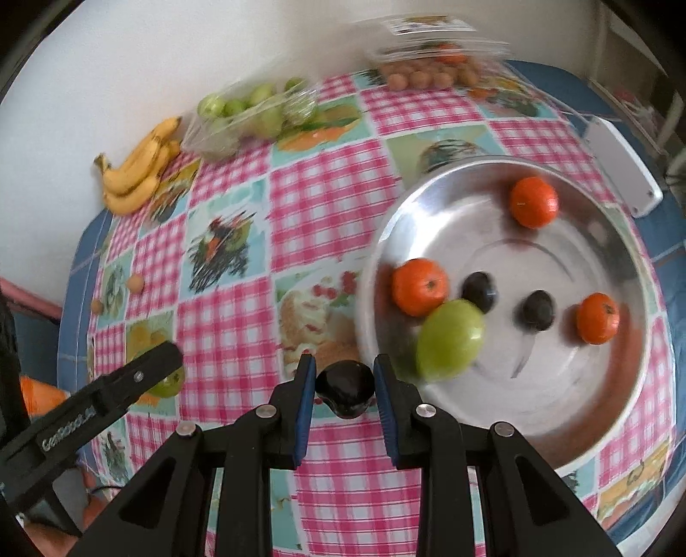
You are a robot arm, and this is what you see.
estimated depth of the dark plum at pixel [346, 394]	0.11 meters.
the tabletop at pixel [326, 206] distance to camera	0.23 meters.
the spot at pixel [547, 337] ↔ the tabletop at pixel [326, 206] distance	0.21 meters.
the spot at pixel [547, 337]/the spot at pixel [356, 389] closer to camera	The spot at pixel [356, 389].
the spot at pixel [318, 135] observed depth	0.26 meters.
the spot at pixel [126, 211] or the spot at pixel [480, 376] in front	The spot at pixel [480, 376].
